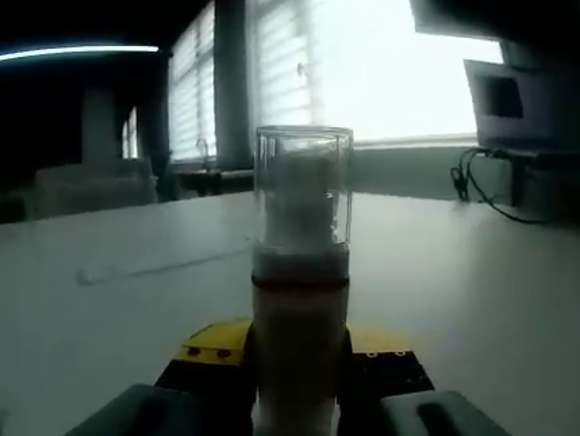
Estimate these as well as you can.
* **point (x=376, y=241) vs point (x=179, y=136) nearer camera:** point (x=376, y=241)
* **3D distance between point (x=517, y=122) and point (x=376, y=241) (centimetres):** 60.3
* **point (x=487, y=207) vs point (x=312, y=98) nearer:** point (x=487, y=207)
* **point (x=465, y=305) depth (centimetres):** 19.1
